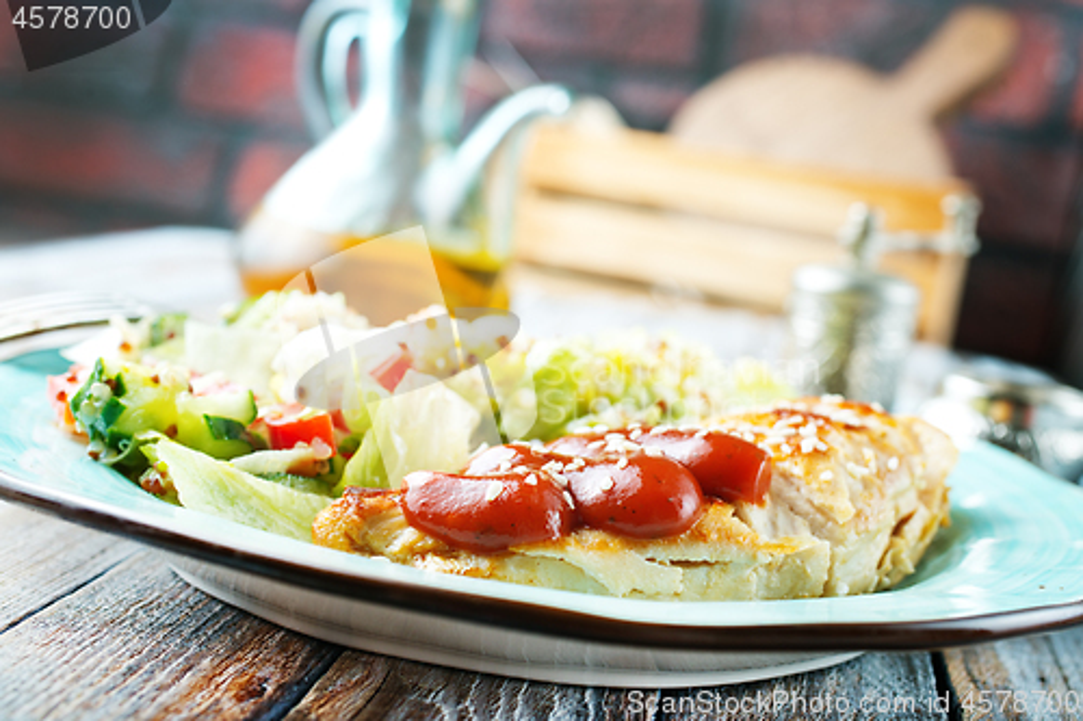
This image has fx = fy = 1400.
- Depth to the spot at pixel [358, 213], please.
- ~47.6 cm
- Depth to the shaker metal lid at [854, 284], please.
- ~51.7 cm
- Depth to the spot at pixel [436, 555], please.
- ~29.3 cm
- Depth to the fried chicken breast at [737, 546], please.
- ~30.2 cm
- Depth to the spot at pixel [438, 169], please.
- ~49.7 cm
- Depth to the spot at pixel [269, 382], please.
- ~37.6 cm
